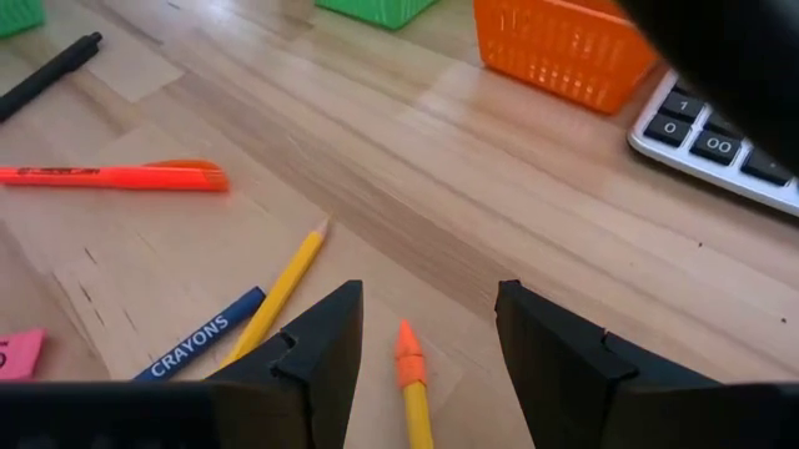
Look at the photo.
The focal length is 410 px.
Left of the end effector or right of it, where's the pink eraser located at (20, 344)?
left
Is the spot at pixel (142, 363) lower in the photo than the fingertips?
Yes
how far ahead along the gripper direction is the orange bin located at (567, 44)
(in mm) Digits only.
131
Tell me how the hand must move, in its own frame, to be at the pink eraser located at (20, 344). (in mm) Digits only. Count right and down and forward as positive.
-163, 46, 39
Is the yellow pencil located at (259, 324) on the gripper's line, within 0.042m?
No
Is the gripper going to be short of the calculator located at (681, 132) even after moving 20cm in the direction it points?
No
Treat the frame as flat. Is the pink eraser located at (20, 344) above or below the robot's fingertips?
Below
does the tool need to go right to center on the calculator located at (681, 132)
Yes
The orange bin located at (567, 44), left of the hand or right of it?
right
